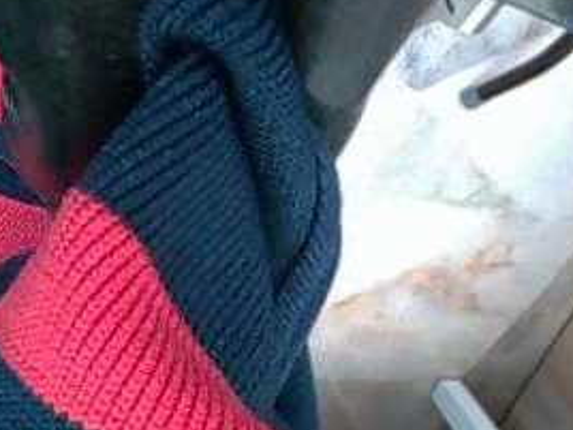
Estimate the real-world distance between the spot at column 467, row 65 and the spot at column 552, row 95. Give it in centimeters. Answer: roughly 13.1 centimeters
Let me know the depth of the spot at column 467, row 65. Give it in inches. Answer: roughly 39.7 inches
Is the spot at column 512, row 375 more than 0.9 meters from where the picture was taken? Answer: yes
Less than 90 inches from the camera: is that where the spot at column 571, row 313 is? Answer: yes
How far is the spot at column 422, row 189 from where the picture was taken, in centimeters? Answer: roughly 108.9 centimeters
